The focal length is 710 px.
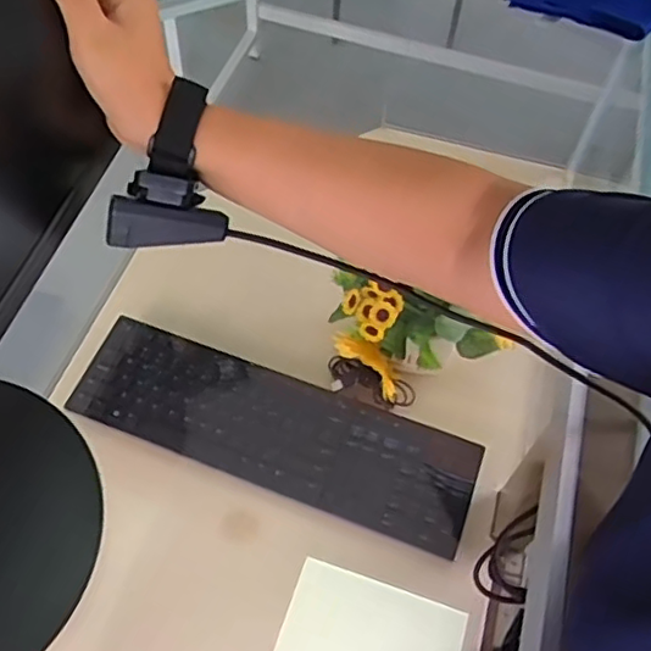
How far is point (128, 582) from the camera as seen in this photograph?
0.699m

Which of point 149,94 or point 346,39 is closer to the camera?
point 149,94

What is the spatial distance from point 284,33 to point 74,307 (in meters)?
1.387

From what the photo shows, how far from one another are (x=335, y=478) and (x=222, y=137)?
1.411 ft

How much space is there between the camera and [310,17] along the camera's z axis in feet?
6.198

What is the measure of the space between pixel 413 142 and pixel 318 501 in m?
0.533

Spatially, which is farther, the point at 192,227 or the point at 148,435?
the point at 148,435

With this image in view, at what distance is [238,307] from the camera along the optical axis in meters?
0.799

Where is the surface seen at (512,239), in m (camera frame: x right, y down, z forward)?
(0.097, -0.044, 0.365)

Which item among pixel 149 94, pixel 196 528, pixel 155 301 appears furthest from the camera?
pixel 155 301

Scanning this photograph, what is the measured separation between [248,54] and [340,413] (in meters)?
1.600

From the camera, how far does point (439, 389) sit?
2.561ft

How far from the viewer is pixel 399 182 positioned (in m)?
0.423

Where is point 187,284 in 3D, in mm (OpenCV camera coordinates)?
(-154, -46, 792)

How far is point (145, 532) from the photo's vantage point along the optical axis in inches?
28.11

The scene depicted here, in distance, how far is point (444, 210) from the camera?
1.363ft

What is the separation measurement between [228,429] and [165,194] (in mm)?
397

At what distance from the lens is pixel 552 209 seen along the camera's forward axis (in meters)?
0.359

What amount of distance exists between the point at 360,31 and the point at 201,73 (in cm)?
56.0

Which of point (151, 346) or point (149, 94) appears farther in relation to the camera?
point (151, 346)

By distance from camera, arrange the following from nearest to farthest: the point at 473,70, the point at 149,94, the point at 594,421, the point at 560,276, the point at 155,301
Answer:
the point at 560,276 → the point at 149,94 → the point at 594,421 → the point at 155,301 → the point at 473,70

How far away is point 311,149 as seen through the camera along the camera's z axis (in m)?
0.422

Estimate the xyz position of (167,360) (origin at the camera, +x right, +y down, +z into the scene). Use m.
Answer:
(-0.178, 0.039, 0.804)
